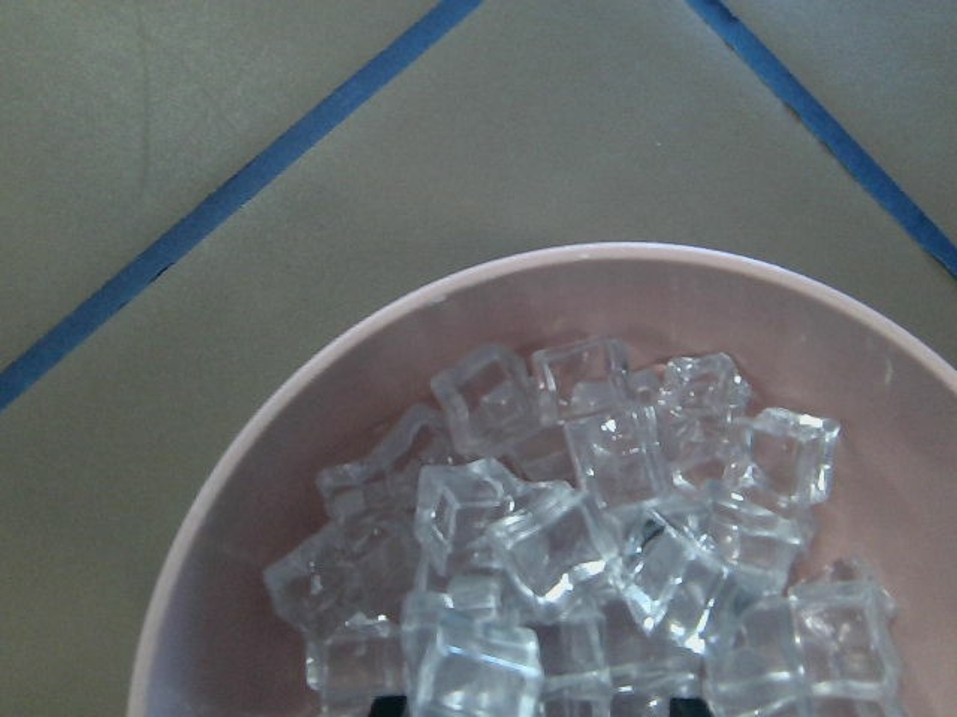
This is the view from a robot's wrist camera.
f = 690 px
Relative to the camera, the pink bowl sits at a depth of 16.4 cm.
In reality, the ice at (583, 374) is 2.4 cm wide.
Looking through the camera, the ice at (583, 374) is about 18.7 cm away.
